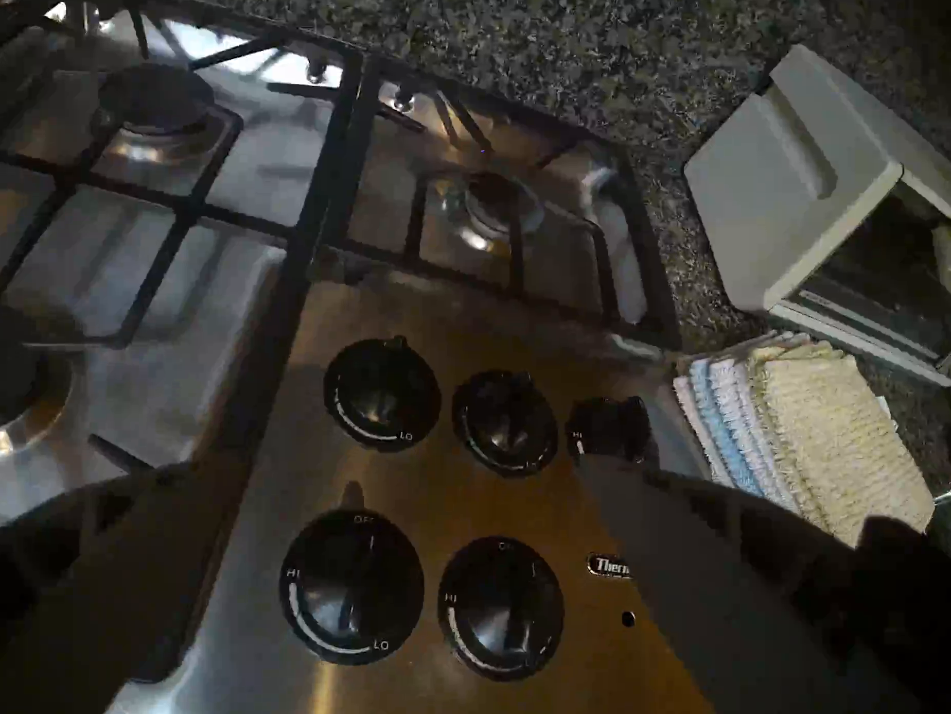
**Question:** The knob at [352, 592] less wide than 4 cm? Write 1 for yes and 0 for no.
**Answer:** 0

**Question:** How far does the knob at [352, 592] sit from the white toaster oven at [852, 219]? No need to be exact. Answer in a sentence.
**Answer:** It comes to 43 cm.

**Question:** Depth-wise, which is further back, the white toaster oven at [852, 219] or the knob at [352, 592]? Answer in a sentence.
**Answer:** The white toaster oven is further away.

